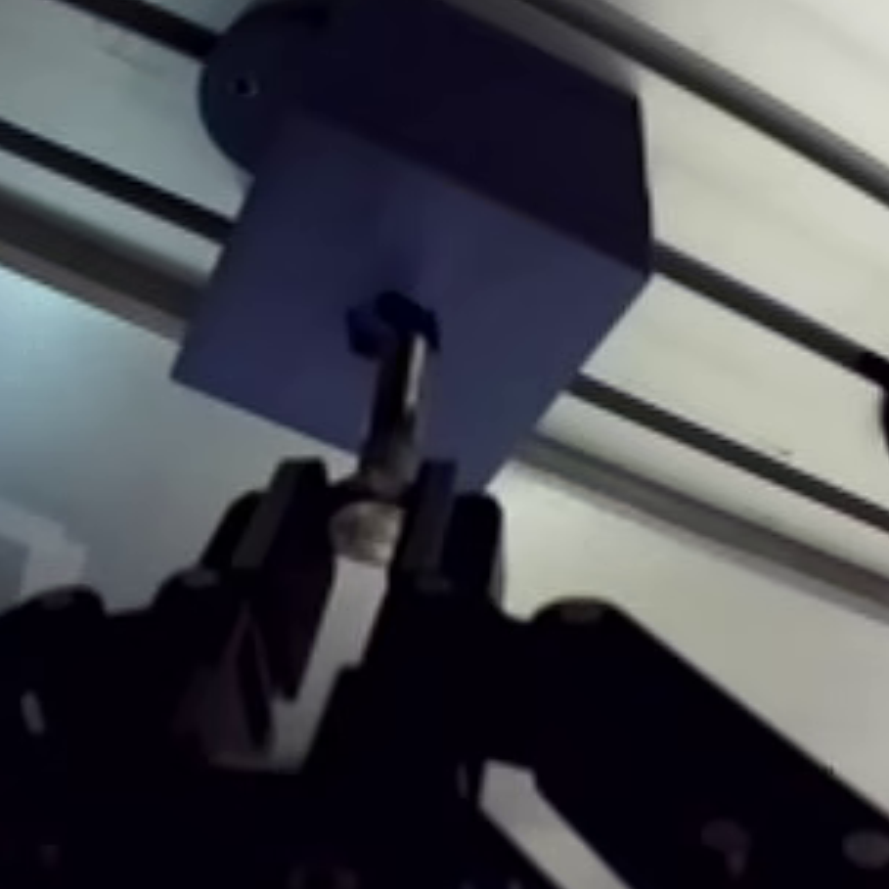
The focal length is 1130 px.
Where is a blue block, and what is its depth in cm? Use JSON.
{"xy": [435, 151], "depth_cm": 20.0}
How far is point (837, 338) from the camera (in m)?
0.320
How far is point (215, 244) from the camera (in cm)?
29.1
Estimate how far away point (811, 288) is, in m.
0.297
